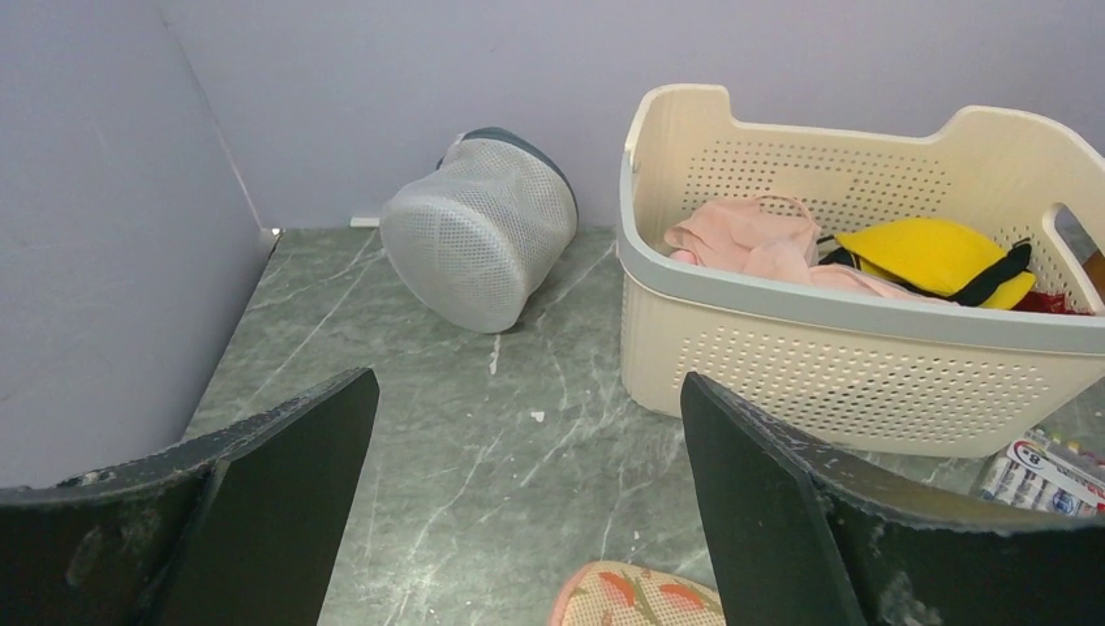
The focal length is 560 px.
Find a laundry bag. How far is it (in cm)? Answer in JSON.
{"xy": [477, 224], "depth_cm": 48.0}
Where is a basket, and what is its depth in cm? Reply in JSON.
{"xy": [903, 377], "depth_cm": 39.4}
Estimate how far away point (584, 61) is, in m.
0.562
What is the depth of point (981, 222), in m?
0.536
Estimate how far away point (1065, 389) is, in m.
0.387
